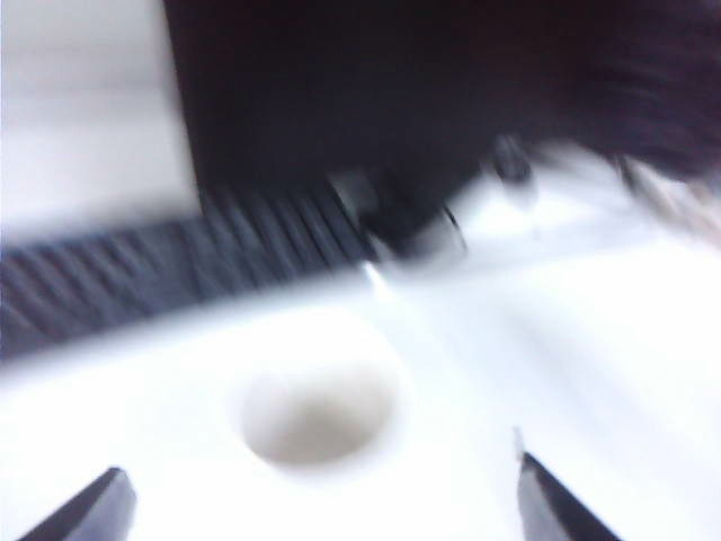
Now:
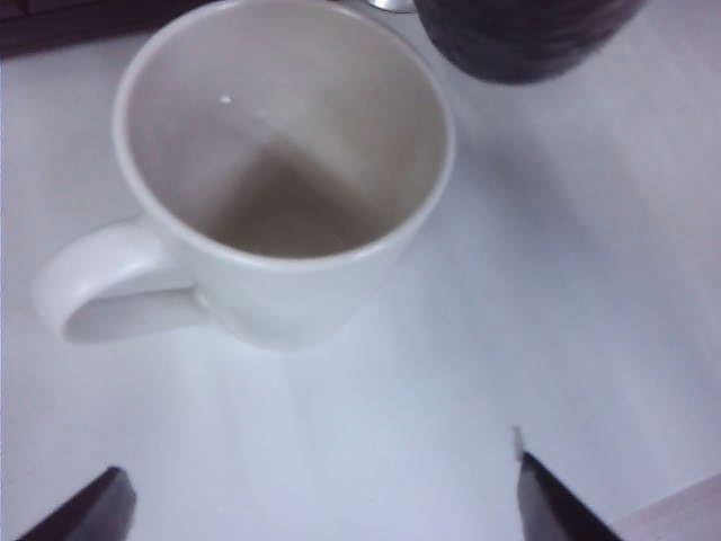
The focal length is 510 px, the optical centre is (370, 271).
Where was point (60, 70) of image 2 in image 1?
[146, 340]
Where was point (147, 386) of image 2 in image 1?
out of view
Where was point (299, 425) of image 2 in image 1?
out of view
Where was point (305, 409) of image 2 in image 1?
out of view
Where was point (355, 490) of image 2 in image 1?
out of view
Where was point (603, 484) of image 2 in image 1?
out of view
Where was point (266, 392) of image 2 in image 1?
out of view
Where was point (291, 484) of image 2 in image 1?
out of view
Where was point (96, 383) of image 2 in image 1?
out of view
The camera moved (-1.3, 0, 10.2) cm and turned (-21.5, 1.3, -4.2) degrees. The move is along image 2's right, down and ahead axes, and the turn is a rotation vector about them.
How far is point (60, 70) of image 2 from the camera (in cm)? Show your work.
Match in image 1: (146, 340)
Lens distortion: small
Corrected for the turn = (146, 340) rotated by (21.5, -1.3, 4.2) degrees = (128, 128)
Shift in x = 128 − 60 = 68 px
Pixels from centre = 128 − 370 = -242 px
Depth = (focal length × move right − pixels from centre × move ahead) ÷ shift = (510 × (-1.3) − (-242) × 10.2) ÷ 68 = (-663 − (-2468.4)) ÷ 68 = 1805.4 ÷ 68 = 26.6 cm
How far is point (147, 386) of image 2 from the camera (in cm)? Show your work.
Match in image 1: out of view, so can't triangulate
Depth ≈ 21.6 cm
